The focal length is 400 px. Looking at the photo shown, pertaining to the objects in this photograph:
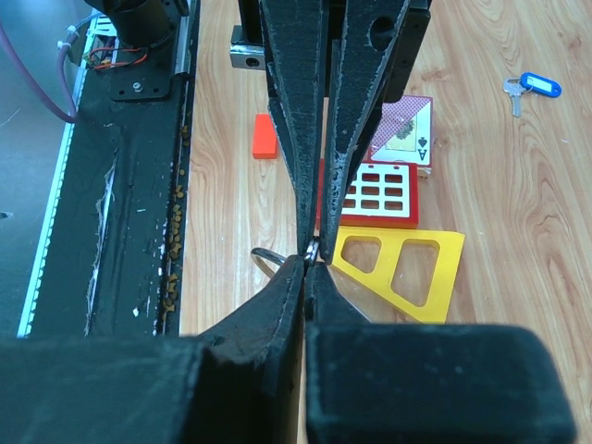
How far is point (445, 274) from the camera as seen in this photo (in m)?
0.354

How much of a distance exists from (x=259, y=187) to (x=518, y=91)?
1.031 feet

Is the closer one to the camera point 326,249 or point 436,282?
point 326,249

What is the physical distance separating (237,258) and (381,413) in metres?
0.370

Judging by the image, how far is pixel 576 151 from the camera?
40.4cm

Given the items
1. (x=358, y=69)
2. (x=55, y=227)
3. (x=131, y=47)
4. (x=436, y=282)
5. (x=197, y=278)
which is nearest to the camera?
(x=358, y=69)

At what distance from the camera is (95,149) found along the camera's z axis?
45.2 cm

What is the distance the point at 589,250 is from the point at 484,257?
0.104m

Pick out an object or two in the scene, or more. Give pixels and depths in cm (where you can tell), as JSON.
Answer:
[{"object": "thin silver keyring", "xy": [270, 256]}, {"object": "blue-headed key", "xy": [531, 86], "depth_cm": 43.2}, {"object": "playing card", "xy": [401, 129], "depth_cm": 40.8}]

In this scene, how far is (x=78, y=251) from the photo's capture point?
0.408 meters

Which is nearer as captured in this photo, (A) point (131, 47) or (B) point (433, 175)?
(B) point (433, 175)

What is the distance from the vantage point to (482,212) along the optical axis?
0.389 meters

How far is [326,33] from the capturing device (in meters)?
0.118

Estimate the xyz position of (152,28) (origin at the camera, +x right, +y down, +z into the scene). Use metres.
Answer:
(-0.167, -0.227, 0.472)

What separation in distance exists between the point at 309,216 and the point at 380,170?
257 millimetres

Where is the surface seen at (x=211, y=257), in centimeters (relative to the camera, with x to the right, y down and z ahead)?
(-8.2, 3.5, 39.6)

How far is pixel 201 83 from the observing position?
47.9 centimetres

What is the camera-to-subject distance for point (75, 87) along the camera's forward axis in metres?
0.489
